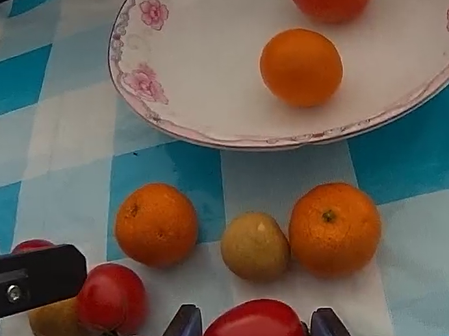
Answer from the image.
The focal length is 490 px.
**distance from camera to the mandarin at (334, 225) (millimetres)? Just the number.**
160

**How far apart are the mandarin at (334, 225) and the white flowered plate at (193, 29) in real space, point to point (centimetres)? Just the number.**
14.6

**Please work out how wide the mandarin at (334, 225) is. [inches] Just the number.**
1.3

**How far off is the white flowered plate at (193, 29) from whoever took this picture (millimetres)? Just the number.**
247

